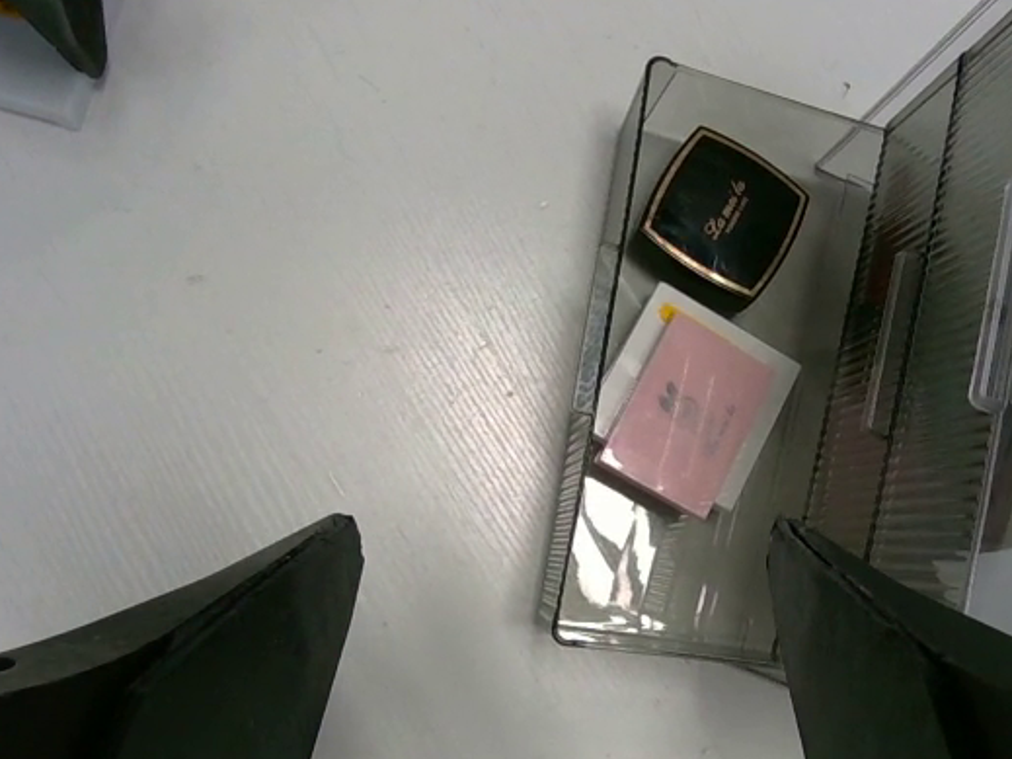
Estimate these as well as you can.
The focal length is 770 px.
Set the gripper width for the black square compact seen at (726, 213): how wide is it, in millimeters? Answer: 65 mm
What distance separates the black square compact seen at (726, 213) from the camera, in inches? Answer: 13.5 in
